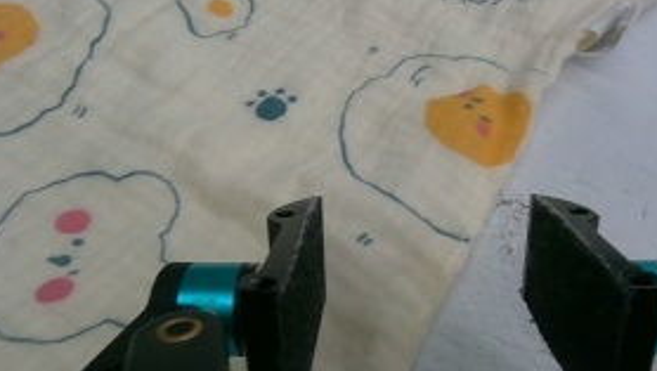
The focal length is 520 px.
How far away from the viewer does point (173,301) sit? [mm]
approx. 76 mm

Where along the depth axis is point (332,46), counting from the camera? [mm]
approx. 187 mm

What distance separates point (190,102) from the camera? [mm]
approx. 171 mm

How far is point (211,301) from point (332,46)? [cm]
approx. 13.2 cm

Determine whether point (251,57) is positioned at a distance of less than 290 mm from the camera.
yes

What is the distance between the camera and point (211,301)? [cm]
approx. 7.5 cm

